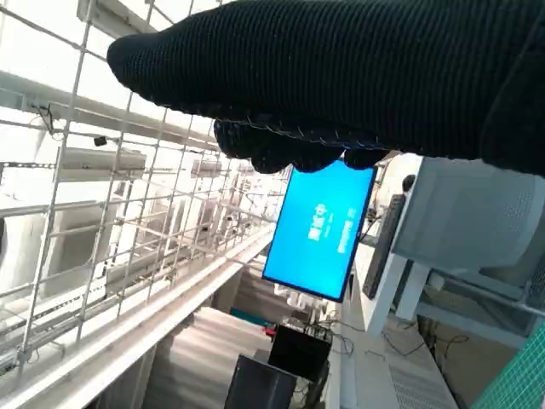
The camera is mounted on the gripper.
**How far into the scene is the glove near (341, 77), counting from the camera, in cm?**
approx. 6.0 centimetres

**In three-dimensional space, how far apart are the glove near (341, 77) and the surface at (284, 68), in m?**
approx. 0.010 metres

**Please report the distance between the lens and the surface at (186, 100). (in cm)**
approx. 7.4 centimetres

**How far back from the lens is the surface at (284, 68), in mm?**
approx. 63 millimetres

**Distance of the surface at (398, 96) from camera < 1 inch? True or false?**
false

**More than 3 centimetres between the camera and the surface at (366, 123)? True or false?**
true

